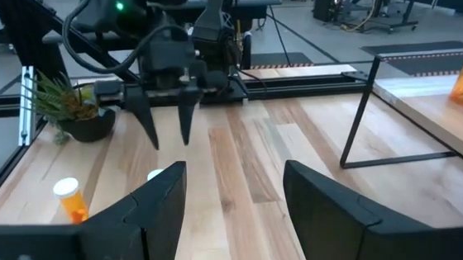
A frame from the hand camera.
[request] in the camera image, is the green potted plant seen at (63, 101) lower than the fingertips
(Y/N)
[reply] N
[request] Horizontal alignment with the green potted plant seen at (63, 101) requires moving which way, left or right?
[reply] left
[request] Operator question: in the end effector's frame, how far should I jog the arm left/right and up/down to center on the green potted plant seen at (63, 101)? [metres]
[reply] left 0.24 / down 0.05
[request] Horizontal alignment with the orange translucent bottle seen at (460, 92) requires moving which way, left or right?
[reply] right
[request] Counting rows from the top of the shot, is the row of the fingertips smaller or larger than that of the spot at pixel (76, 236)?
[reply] smaller
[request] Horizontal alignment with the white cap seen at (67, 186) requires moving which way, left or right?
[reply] left
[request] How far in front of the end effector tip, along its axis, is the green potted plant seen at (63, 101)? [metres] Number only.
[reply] 0.31
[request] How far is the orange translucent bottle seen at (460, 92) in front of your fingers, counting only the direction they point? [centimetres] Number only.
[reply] 18
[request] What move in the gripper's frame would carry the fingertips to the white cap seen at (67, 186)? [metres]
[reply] left 0.18 / down 0.12 / forward 0.17
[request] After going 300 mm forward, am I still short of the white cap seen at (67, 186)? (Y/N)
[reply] N
